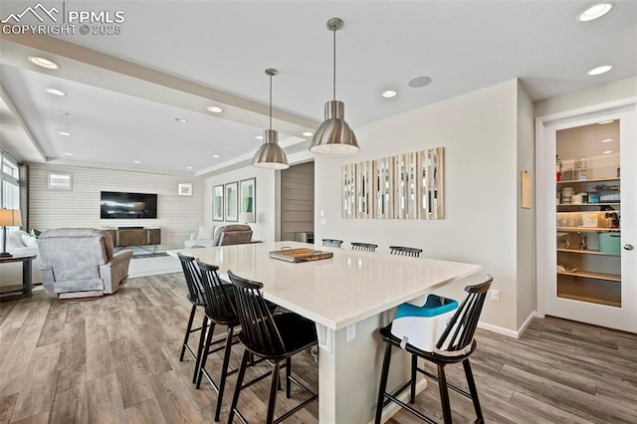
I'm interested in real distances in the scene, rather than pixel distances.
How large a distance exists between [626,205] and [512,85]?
5.74 ft

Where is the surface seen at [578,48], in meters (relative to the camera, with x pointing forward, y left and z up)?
(2.32, -2.14, 1.35)

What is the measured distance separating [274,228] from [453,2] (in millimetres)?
5569

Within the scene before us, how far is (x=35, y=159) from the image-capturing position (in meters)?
6.82

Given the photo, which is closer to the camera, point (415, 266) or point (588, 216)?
point (415, 266)

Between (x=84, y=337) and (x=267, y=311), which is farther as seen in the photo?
(x=84, y=337)

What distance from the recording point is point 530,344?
2689mm

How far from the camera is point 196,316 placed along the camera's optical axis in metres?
3.44

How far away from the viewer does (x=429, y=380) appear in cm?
210

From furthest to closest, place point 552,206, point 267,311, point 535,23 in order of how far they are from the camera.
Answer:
point 552,206, point 535,23, point 267,311

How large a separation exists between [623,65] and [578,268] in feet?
7.05

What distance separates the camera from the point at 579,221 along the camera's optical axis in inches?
130

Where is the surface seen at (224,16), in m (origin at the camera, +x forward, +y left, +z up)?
(1.99, 0.66, 1.38)

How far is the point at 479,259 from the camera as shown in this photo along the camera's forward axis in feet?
10.1

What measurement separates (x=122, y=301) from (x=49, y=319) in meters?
0.81

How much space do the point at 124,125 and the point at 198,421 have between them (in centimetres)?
468

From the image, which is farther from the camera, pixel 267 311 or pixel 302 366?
pixel 302 366

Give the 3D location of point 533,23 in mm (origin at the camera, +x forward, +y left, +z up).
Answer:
(2027, -1551, 1358)

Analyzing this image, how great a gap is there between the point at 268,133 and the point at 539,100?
3225 millimetres

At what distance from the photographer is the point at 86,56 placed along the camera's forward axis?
2357mm

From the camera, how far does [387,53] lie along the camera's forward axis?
242 cm

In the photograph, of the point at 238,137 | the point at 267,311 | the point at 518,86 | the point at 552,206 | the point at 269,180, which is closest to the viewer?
the point at 267,311

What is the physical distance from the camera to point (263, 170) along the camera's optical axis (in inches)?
280
